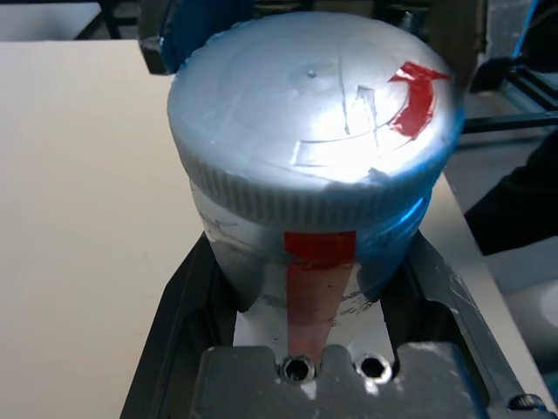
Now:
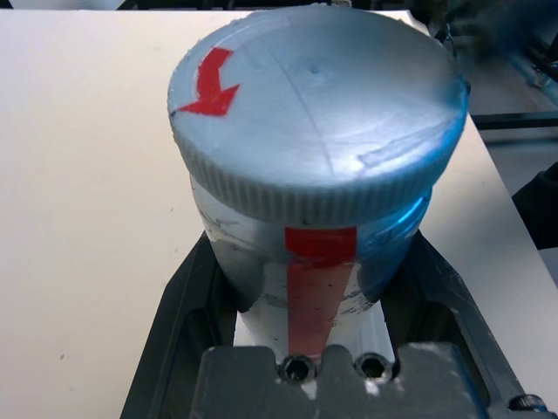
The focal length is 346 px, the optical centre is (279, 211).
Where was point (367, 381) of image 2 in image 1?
on the gripper
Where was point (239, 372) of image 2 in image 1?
on the gripper
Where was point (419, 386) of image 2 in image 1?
on the gripper
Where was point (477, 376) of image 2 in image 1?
on the gripper
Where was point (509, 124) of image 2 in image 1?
[476, 128]
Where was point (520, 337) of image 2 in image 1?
hidden
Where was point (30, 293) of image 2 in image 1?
out of view
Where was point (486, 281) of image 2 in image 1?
hidden
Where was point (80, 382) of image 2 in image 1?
out of view
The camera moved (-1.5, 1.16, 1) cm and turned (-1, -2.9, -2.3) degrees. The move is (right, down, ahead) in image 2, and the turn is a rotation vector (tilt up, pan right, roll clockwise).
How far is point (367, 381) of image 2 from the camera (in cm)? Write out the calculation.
Match in image 1: it moves with the camera, so can't triangulate
Depth: about 6.0 cm
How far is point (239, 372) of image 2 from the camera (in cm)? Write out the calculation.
Match in image 1: it moves with the camera, so can't triangulate
Depth: about 6.3 cm
